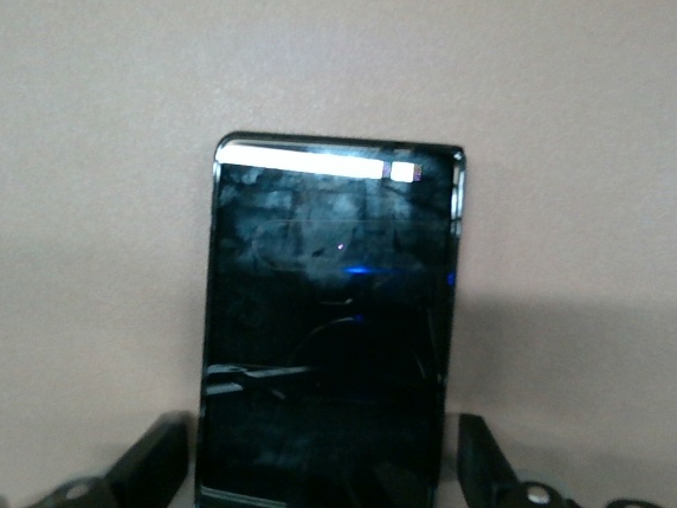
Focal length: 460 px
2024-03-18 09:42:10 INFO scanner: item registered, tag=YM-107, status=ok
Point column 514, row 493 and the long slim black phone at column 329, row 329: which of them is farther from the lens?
The long slim black phone at column 329, row 329

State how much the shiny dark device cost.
I can't tell its price from the photo.

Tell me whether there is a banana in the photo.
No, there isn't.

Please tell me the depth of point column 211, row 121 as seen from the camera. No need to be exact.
6 in

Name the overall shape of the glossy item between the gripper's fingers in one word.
Rectangular

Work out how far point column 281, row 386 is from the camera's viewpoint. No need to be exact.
5 in

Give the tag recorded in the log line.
The tag is YM-107.

